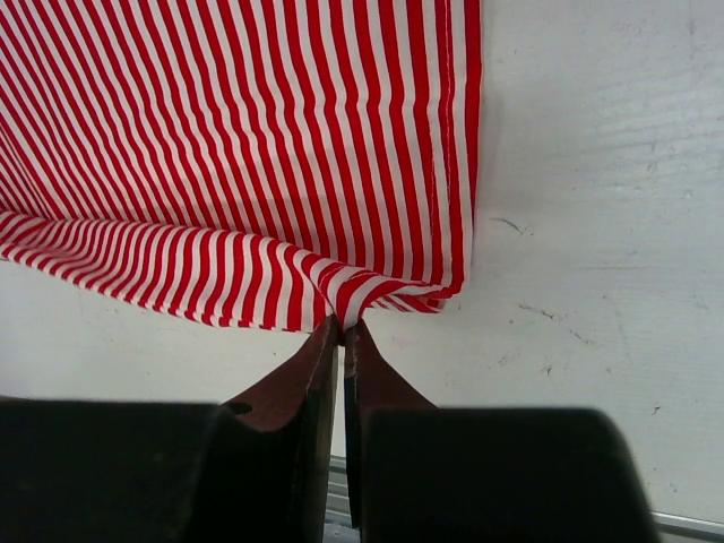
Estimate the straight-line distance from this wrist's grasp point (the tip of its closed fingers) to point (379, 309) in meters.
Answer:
0.084

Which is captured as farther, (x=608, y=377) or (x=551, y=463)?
(x=608, y=377)

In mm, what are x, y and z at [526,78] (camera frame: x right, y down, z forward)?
(56, -67, 149)

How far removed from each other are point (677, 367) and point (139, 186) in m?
0.275

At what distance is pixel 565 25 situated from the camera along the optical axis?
137mm

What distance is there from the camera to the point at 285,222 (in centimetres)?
21.5

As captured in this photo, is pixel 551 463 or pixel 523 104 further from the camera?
pixel 523 104

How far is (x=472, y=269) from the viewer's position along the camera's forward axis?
199 mm

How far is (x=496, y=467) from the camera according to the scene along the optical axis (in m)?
0.030

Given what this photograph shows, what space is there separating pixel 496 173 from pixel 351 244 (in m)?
0.072

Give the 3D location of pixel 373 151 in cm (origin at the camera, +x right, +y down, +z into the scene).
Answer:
(0.5, -5.1, 17.8)

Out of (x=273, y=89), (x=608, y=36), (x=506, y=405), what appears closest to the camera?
(x=608, y=36)

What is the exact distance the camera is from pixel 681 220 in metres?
0.157

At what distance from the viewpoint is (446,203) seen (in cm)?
18.1

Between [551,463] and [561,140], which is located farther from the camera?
[561,140]

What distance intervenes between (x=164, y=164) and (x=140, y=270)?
0.228 feet

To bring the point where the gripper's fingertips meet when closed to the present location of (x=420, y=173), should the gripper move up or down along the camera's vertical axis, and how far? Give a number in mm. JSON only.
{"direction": "up", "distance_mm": 58}

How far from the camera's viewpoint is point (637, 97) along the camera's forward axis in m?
0.141

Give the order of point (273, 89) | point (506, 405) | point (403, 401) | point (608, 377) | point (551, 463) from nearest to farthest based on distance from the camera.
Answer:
point (551, 463) < point (403, 401) < point (273, 89) < point (608, 377) < point (506, 405)

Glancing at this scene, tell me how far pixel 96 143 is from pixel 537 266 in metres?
0.227

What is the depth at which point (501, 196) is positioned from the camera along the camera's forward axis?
17.5 cm

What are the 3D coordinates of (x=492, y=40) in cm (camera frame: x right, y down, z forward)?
(4.3, -7.9, 14.5)

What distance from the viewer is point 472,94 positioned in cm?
15.6

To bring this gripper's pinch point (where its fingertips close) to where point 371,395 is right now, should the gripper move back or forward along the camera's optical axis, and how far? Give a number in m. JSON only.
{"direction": "back", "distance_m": 0.068}

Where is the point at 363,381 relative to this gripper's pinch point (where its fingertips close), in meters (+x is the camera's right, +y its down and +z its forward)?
(0.007, 0.004, -0.061)

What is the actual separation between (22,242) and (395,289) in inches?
10.20

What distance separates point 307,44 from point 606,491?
17.3 centimetres
